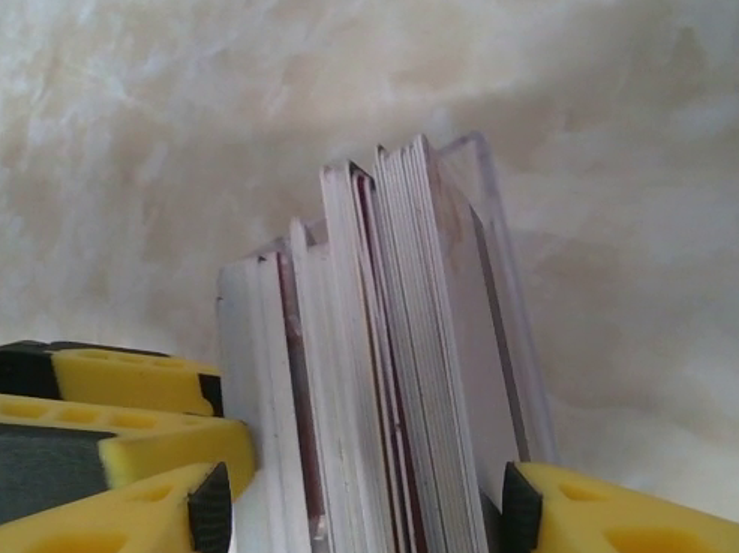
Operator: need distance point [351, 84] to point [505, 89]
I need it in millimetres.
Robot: 64 mm
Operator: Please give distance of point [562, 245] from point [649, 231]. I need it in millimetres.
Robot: 24 mm
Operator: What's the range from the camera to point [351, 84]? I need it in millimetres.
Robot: 226 mm
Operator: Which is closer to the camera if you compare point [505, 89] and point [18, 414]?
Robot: Point [18, 414]
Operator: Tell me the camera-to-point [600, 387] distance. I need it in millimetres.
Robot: 162 mm
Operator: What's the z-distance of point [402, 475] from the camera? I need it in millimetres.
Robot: 109 mm
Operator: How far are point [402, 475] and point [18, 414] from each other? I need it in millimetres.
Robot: 87 mm
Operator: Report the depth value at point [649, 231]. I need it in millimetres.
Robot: 161 mm
